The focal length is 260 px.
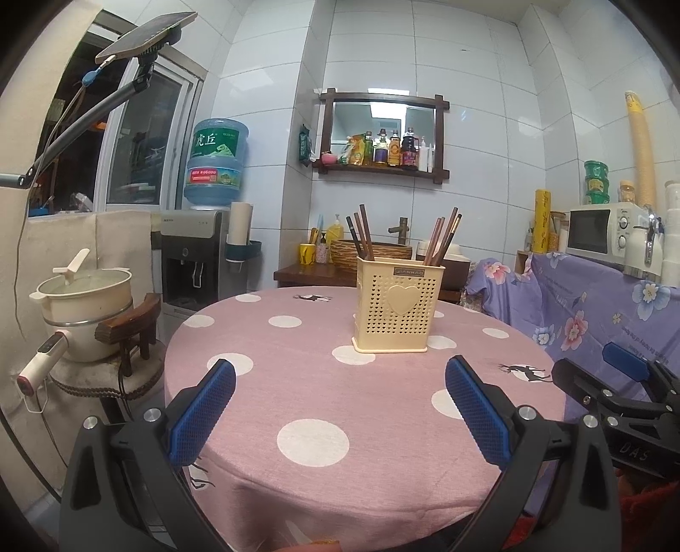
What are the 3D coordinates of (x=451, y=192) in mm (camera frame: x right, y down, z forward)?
(636, -532, 1335)

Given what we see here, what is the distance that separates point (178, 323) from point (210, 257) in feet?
1.183

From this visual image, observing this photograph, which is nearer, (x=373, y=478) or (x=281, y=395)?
(x=373, y=478)

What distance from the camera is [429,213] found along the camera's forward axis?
1384 mm

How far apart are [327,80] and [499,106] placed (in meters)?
1.132

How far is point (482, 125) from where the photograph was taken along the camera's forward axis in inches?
47.25

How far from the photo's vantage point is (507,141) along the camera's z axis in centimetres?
118.9

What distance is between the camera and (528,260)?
1.123 m

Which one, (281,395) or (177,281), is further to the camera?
(177,281)

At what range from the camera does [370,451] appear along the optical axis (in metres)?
0.214

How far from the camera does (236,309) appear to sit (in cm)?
58.2

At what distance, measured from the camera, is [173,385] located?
0.873 ft

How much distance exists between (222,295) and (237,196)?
1.450 feet

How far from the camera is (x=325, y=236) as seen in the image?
4.616 ft

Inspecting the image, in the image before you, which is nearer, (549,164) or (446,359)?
(446,359)

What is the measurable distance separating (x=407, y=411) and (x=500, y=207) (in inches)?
57.94

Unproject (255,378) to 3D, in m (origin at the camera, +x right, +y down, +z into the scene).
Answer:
(-0.115, 0.126, 0.323)
